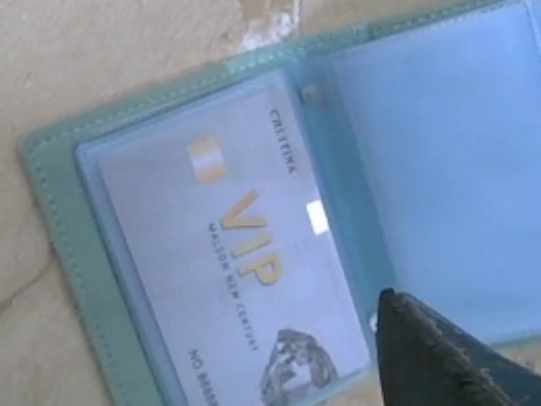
viewer distance to the spot at <459, 355> (mm): 110
the spot at <492, 83>–the spot at <513, 34> distance (mm): 14
measured depth of the spot at <262, 380> (mm): 226
the spot at <100, 179> camera range (mm): 199
